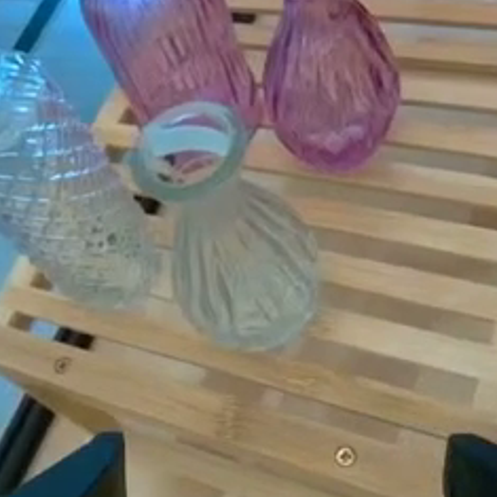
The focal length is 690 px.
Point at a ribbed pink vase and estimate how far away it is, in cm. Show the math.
Pixel: (330, 72)
Edges: (267, 64), (391, 55)
Size in pixels = sqrt((391 - 267)^2 + (64 - 55)^2) = 124 px
Actual size ≈ 5.2 cm
Depth = focal length * actual size / size in pixels = 690 * 5.2 / 124 = 28.9 cm
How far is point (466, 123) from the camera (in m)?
0.35
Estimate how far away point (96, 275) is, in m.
0.31
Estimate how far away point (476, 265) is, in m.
0.29
